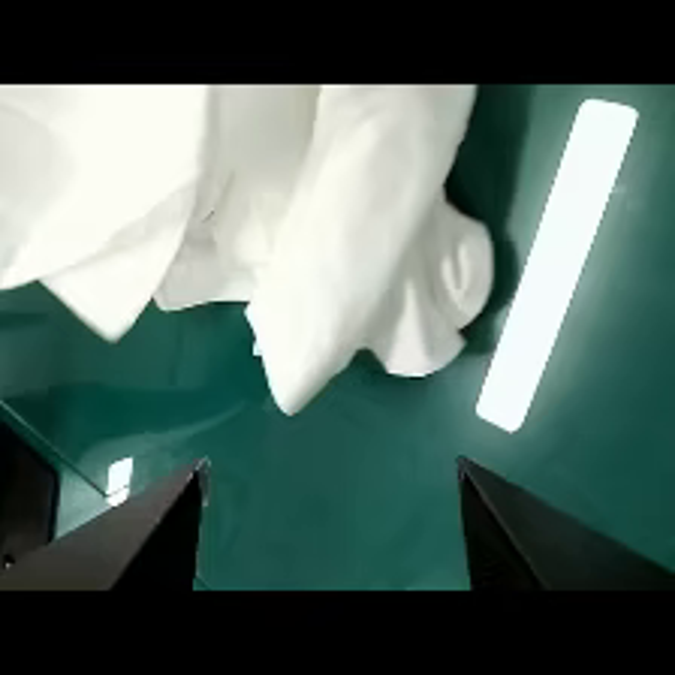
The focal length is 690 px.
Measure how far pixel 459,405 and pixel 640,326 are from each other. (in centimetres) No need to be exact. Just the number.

9

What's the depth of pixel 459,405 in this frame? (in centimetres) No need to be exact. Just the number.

33

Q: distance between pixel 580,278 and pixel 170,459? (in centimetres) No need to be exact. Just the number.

30

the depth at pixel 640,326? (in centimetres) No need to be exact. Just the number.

27

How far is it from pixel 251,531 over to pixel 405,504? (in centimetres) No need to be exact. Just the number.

12

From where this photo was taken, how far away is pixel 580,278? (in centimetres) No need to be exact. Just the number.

29

